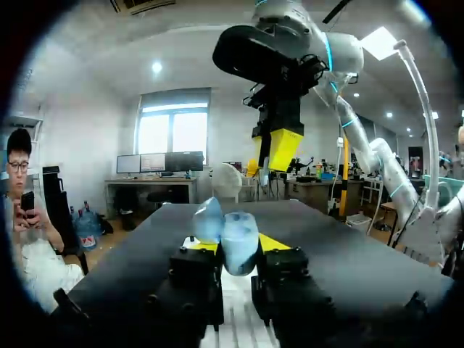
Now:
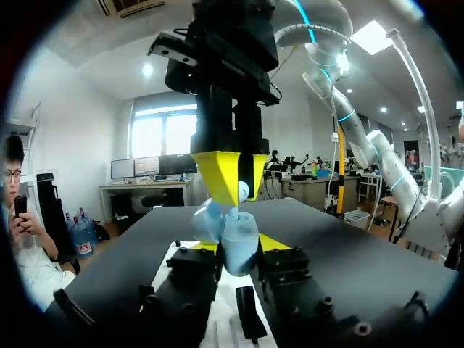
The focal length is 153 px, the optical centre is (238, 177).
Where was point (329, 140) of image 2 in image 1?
[334, 144]
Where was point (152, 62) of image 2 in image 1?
[162, 60]
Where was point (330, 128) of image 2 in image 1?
[336, 133]
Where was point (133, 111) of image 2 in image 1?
[141, 107]
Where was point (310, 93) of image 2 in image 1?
[317, 96]
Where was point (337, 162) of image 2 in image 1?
[341, 165]
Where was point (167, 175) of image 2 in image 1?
[173, 171]
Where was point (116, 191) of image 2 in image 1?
[121, 186]
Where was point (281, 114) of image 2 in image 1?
hidden
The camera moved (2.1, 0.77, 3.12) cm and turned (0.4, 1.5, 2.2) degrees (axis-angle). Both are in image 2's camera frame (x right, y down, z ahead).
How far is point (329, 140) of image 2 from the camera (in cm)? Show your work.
Same point in image 1: (334, 144)
Lens distortion: too large to triangulate
Estimated depth ≈ 289.3 cm
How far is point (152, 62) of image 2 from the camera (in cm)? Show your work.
Same point in image 1: (162, 60)
Lens distortion: too large to triangulate
Estimated depth ≈ 160.3 cm
